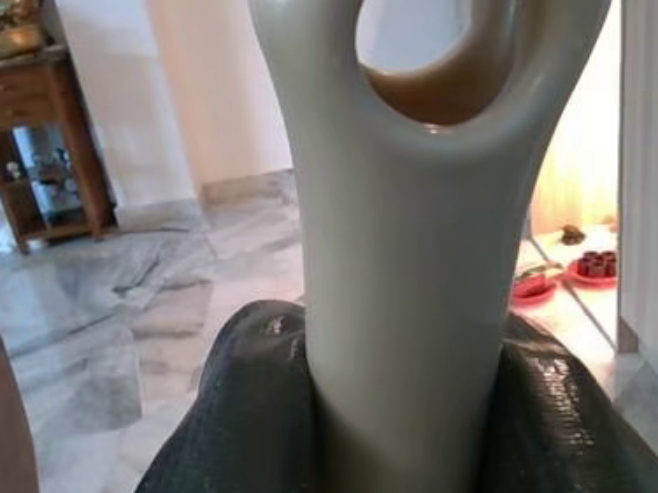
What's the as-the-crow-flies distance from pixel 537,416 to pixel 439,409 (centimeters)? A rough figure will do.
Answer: 1
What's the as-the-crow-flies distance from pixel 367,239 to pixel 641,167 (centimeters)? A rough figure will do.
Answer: 132
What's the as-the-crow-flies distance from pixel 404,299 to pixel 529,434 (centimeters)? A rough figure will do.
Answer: 2
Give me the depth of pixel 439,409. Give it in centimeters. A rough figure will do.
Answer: 7
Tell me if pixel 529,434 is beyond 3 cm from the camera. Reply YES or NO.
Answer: YES
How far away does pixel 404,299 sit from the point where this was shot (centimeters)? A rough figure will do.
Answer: 6
